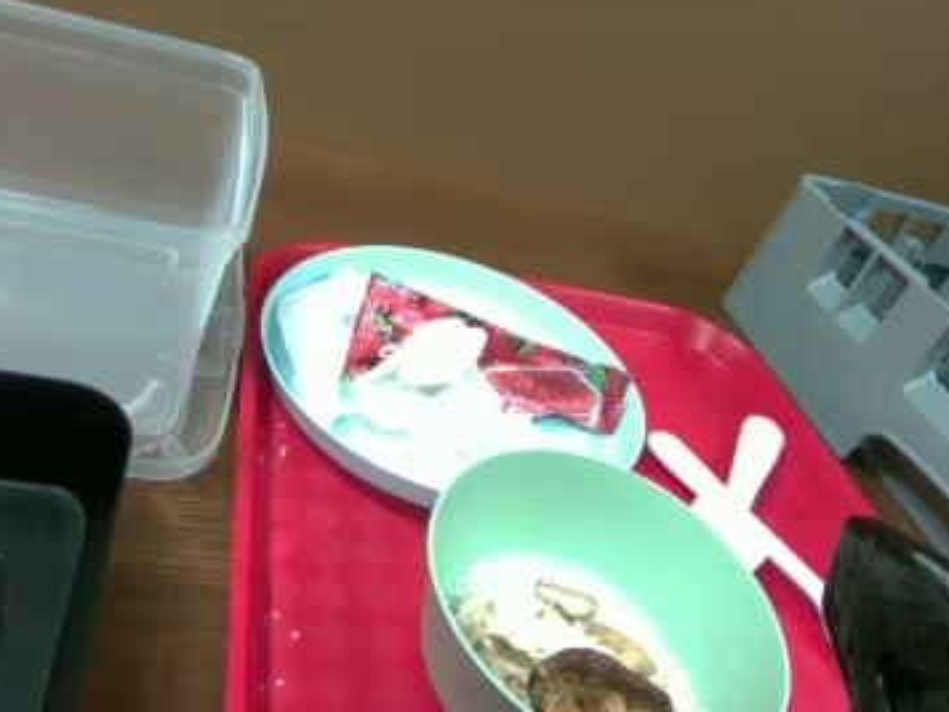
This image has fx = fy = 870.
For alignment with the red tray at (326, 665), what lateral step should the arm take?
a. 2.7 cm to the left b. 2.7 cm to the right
a. 2.7 cm to the left
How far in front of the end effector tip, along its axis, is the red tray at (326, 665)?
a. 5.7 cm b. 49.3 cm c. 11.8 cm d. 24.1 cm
c. 11.8 cm
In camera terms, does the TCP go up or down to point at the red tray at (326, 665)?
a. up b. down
b. down
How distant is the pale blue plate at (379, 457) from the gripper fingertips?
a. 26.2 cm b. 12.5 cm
a. 26.2 cm
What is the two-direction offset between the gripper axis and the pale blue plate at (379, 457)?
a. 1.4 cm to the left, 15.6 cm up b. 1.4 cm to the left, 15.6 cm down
b. 1.4 cm to the left, 15.6 cm down
